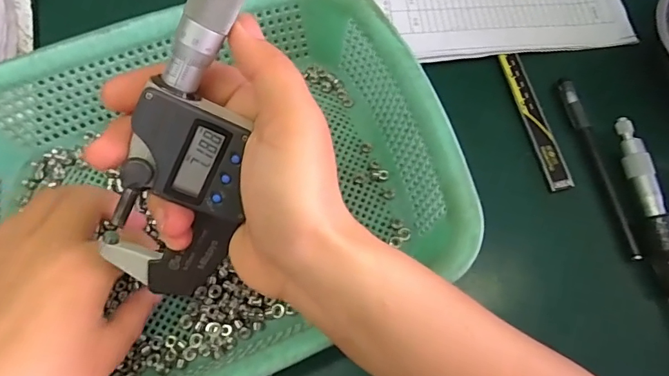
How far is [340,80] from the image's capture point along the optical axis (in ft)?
1.142

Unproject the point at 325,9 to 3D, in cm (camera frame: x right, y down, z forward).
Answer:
(-0.5, -11.9, 30.5)

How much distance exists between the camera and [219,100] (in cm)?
20.3

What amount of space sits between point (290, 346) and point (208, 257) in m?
0.059

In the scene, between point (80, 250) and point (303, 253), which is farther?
point (80, 250)

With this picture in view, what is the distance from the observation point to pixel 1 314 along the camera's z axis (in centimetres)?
21.6

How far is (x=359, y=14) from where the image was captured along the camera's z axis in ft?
0.947

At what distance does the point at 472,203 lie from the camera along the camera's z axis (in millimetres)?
245

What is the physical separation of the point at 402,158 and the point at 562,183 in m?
0.114

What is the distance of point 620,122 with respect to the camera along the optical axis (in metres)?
0.317

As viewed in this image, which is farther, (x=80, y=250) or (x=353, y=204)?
(x=353, y=204)

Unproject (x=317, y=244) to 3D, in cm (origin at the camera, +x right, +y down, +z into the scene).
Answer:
(-0.6, 2.1, 17.5)

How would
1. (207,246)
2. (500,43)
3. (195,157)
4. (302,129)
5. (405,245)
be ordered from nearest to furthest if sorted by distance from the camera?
(302,129) → (195,157) → (207,246) → (405,245) → (500,43)

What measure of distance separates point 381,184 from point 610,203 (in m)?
0.161

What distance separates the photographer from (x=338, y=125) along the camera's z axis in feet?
1.125

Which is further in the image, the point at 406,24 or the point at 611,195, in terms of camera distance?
the point at 406,24

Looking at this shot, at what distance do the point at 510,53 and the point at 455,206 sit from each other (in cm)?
17.1

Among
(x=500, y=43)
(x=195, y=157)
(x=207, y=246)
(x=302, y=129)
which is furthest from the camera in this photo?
(x=500, y=43)

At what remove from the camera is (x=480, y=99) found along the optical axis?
1.154 ft

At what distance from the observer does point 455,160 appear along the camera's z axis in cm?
25.2

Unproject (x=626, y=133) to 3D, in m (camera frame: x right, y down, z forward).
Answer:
(0.206, -0.038, 0.311)

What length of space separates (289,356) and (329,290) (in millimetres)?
65

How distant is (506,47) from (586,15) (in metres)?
0.078
